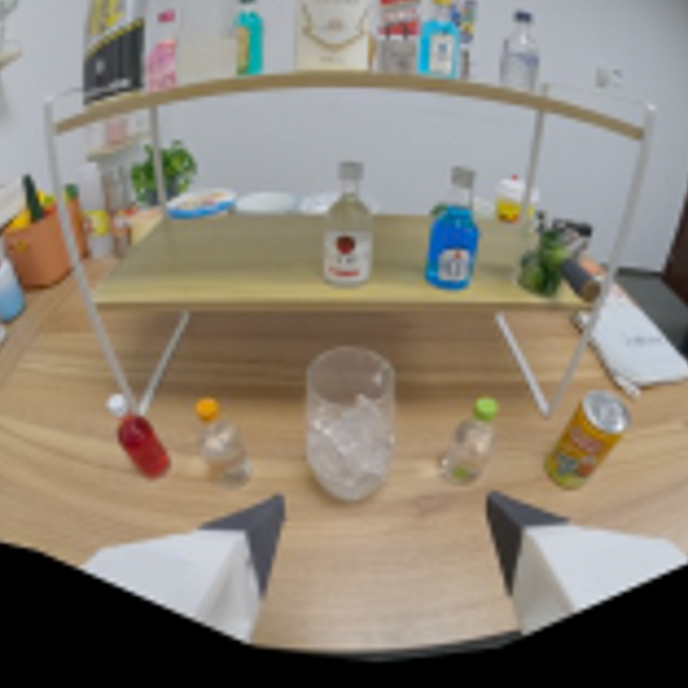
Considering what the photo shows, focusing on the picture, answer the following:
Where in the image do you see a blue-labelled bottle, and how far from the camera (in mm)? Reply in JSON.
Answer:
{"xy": [453, 234], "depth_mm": 280}

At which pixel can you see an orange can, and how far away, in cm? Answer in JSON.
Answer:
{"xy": [589, 440], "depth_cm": 27.9}

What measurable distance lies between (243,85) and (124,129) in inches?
57.22

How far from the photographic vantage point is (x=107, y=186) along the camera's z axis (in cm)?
61.7

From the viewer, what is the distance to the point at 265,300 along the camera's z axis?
0.299 meters

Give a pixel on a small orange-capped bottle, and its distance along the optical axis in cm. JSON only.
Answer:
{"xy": [216, 444], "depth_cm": 30.2}

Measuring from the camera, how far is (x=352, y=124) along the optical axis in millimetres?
1773

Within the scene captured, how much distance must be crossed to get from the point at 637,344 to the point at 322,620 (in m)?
0.566

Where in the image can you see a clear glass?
[352,422]

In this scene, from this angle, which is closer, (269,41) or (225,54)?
(225,54)

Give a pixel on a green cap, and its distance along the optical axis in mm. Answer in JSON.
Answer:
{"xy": [488, 409], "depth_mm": 284}

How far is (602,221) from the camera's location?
2058 millimetres

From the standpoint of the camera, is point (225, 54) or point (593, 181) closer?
point (225, 54)

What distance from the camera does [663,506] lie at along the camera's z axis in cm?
27.5

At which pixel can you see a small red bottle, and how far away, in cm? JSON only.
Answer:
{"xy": [142, 440], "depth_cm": 30.7}

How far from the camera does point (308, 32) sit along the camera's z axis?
18.6cm

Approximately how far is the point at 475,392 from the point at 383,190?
1.821 metres

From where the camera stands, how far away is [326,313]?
56.4 cm

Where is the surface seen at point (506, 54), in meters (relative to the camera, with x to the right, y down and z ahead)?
(0.152, -0.280, 0.266)

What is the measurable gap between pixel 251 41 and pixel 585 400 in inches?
17.88

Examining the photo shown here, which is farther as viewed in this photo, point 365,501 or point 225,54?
point 365,501

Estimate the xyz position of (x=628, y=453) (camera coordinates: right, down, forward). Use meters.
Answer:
(0.326, 0.136, 0.341)

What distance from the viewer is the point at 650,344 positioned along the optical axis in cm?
46.9
